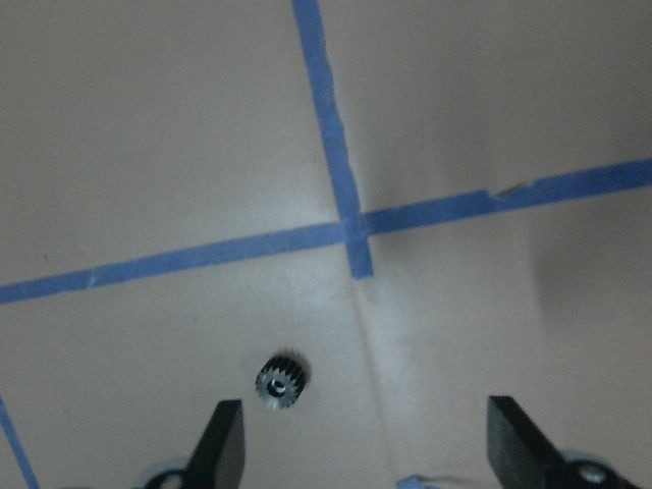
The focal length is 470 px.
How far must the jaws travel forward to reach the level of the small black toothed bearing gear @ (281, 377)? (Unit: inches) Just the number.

2.3

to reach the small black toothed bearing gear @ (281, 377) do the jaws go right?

no

